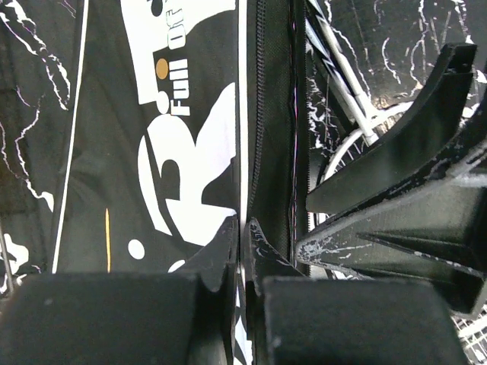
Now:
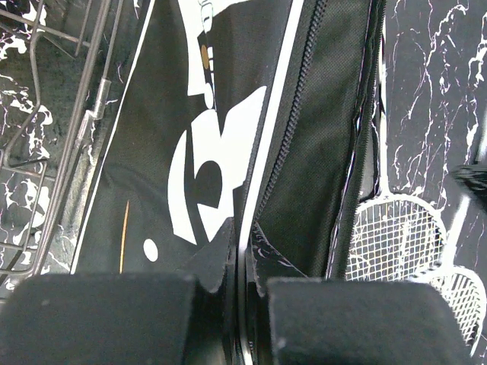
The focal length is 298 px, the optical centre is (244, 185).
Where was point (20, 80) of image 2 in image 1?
out of view
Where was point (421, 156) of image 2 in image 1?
[423, 41]
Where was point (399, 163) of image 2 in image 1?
[394, 62]
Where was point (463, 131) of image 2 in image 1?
out of view
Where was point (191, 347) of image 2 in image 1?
on the gripper
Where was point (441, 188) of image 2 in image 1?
[474, 71]
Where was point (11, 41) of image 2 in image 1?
out of view
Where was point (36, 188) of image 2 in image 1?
out of view
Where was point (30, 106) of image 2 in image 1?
out of view
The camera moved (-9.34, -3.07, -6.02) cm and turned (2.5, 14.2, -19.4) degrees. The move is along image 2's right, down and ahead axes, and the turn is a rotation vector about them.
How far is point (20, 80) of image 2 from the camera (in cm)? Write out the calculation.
Same point in image 1: out of view, so can't triangulate
Depth ≈ 23.7 cm
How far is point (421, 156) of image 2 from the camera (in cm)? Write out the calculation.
Same point in image 1: (423, 41)
Lens distortion: small
Corrected for the turn = (423, 41) rotated by (-2.5, -14.2, 19.4) degrees = (362, 119)
Shift in x = 362 - 421 = -59 px
Pixels from centre = 362 - 244 = 118 px
Depth = (focal length × move right - pixels from centre × move ahead) / shift = (298 × (-9.34) - 118 × (-6.02)) / (-59) = (-2783.32 - (-710.36)) / (-59) = -2072.96 / (-59) = 35.1 cm
